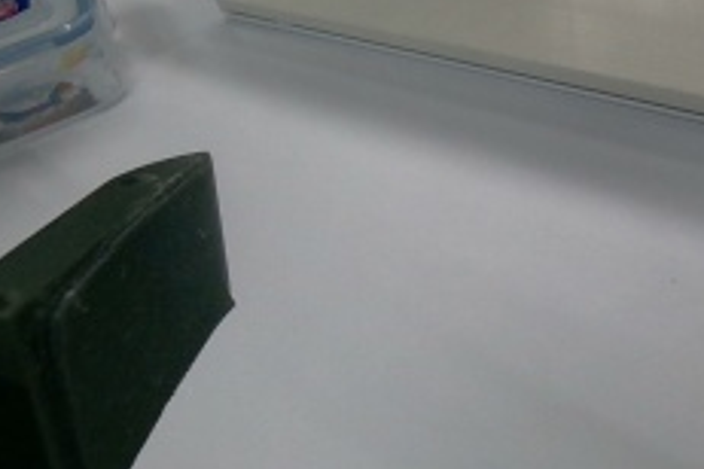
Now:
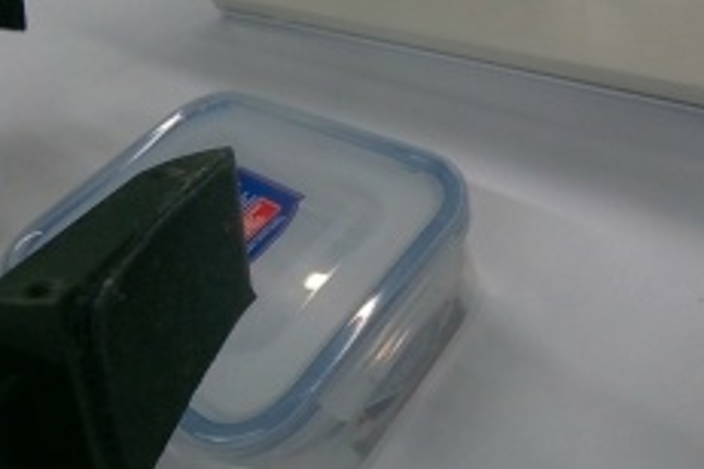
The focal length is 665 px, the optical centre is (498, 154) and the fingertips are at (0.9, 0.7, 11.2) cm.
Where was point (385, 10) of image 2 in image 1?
[384, 16]
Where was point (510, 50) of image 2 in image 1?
[501, 55]
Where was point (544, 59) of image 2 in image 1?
[533, 64]
